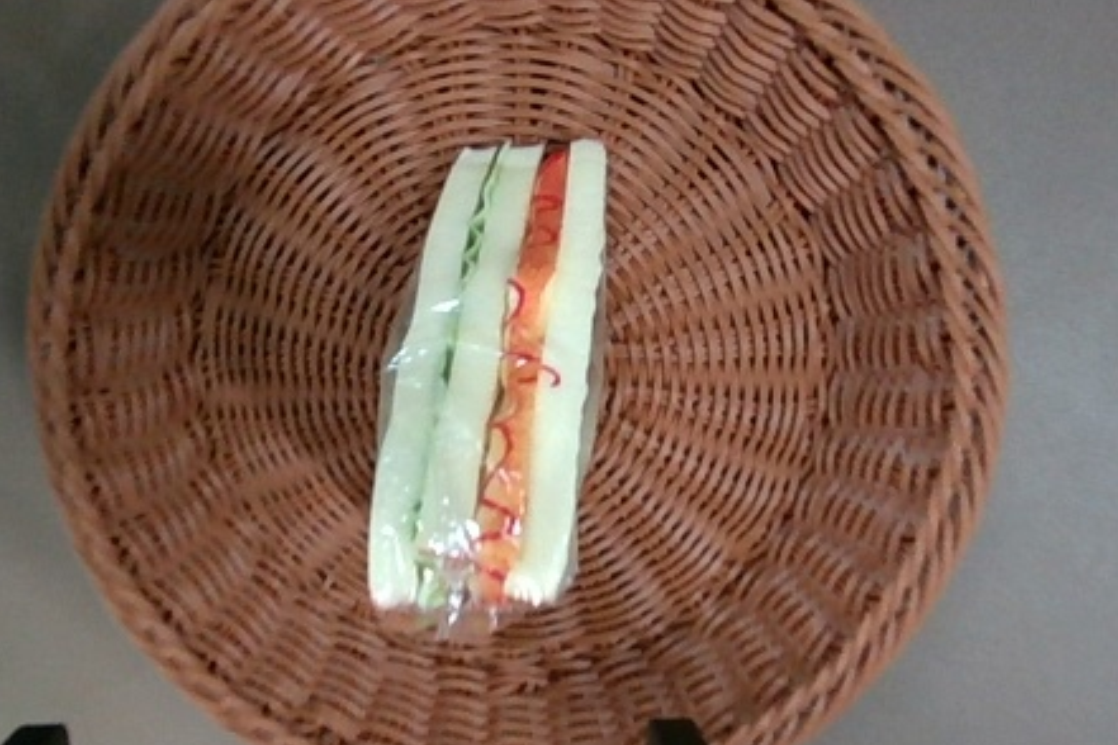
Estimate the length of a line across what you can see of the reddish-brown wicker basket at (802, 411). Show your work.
Physical size ≈ 28.9 cm
Edges: (31, 345), (1002, 345)
Size in pixels = 1002 - 31 = 971 px
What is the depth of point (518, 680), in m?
0.352
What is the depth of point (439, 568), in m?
0.230
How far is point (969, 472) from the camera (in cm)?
28.5
